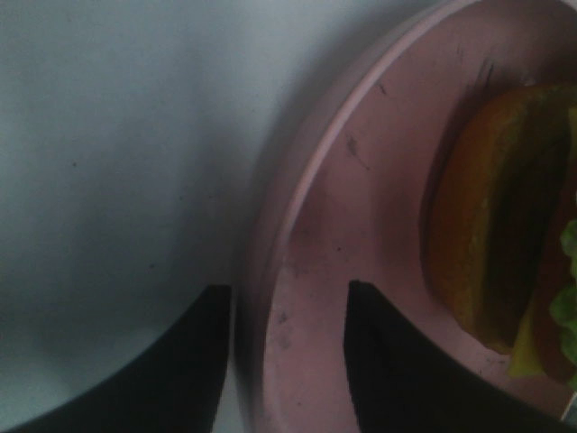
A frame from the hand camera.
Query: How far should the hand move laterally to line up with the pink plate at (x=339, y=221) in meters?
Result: right by 0.017 m
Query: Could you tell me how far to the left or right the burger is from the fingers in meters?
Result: right by 0.070 m
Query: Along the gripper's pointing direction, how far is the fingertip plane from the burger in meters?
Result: 0.031 m
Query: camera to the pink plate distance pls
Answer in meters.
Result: 0.145 m
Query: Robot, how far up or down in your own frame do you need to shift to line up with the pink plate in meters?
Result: up by 0.014 m
